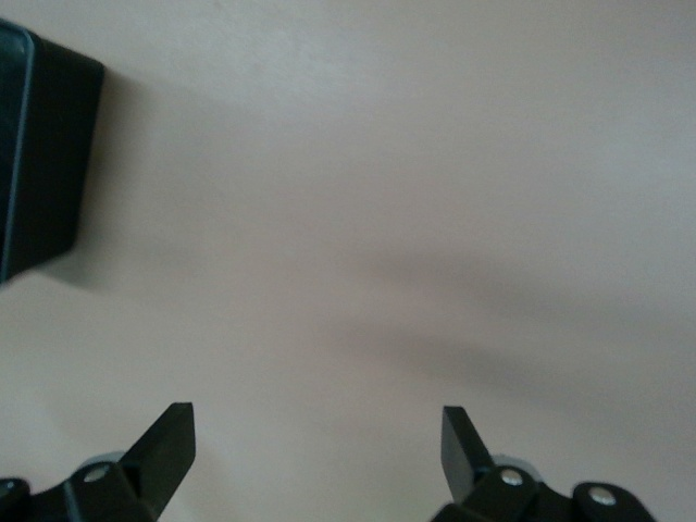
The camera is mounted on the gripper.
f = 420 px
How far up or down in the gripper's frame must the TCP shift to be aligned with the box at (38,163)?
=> It's 12.5 centimetres up.
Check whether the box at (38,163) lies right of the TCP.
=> no
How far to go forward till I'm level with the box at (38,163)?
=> Estimated 24.0 centimetres.
